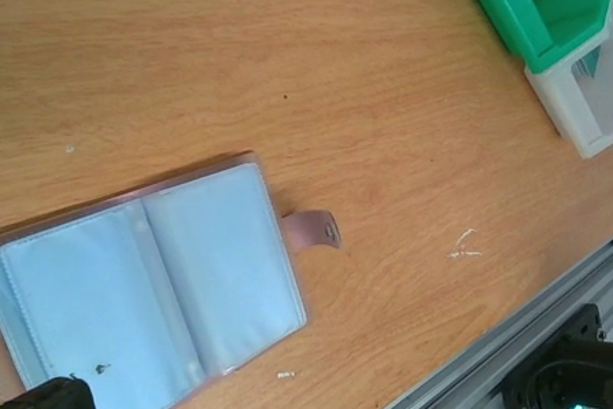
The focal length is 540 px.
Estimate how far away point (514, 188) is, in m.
0.496
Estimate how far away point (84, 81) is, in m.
0.239
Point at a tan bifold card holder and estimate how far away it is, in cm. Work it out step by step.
Location: (143, 293)
Edges: (116, 196), (182, 399)
Size in pixels = sqrt((182 - 116)^2 + (399 - 196)^2) = 213 px
Physical size ≈ 9.9 cm
Distance = focal length * physical size / size in pixels = 540 * 9.9 / 213 = 25.1 cm
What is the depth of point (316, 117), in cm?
33.3
